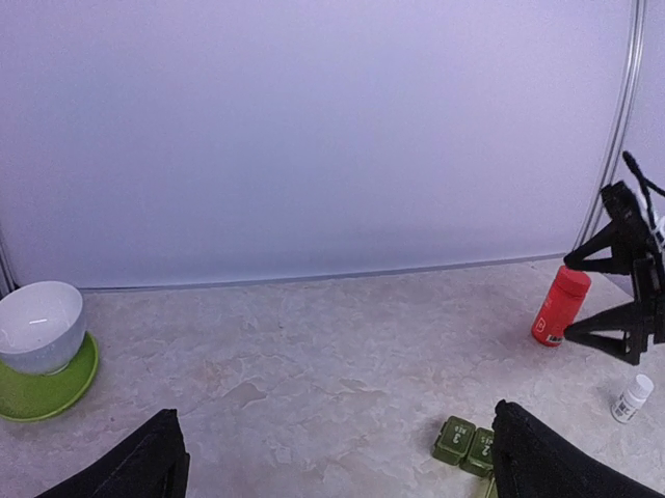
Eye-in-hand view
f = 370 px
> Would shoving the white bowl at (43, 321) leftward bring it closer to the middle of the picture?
no
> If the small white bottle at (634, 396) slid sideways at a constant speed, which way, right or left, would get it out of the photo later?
left
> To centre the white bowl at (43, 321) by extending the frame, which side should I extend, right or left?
left
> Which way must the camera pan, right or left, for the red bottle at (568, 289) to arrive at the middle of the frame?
right
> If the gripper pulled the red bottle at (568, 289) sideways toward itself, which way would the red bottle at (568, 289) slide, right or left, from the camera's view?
left
